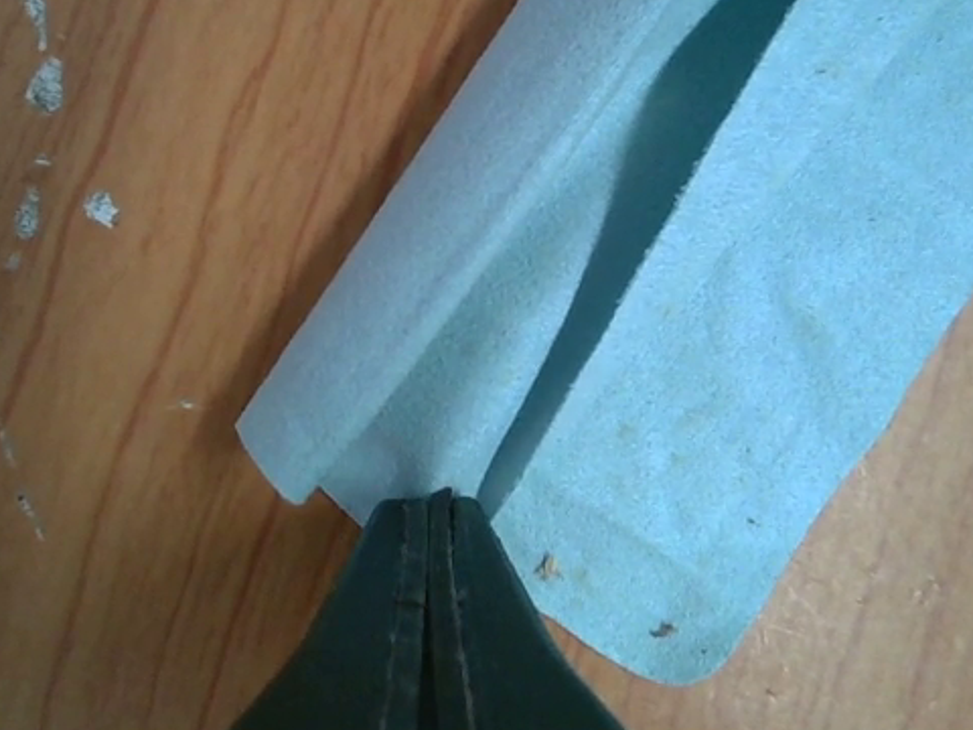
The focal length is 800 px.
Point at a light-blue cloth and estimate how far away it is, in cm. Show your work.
Position in the image: (669, 262)
Opposite edges: (504, 29), (946, 327)
Span in the image = √((946 − 504)² + (327 − 29)²) = 533 px
True span ≈ 6.7 cm
Depth = focal length × true span / span in the image = 800 × 6.7 / 533 = 10.1 cm
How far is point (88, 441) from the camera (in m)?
0.10
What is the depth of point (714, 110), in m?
0.09
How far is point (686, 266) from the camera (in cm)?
9.6
